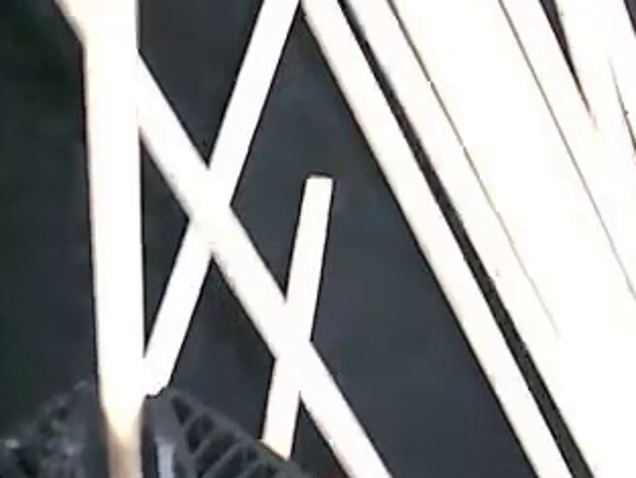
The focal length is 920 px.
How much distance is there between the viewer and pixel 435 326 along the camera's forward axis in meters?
0.183

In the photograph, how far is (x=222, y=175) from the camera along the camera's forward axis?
166mm

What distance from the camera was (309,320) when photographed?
17.4cm

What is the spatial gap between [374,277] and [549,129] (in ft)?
0.143

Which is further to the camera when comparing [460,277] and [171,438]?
[460,277]

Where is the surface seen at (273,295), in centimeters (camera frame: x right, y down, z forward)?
(-0.8, 1.1, 17.1)

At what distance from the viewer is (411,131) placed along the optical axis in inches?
7.08

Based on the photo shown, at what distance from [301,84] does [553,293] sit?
0.213 feet

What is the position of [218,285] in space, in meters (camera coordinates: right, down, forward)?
(-0.018, 0.009, 0.168)

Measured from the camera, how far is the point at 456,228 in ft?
0.604

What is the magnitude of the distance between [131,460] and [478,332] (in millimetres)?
80

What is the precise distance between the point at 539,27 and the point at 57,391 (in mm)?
111

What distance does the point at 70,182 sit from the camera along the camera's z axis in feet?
0.520

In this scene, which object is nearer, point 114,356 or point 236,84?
point 114,356

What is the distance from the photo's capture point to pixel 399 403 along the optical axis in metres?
0.182

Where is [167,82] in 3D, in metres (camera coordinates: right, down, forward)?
(-0.026, -0.028, 0.163)

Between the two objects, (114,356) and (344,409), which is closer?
(114,356)

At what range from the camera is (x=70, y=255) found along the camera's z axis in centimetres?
15.9

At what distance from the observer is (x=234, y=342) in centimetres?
16.9

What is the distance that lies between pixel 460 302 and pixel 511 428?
0.094ft
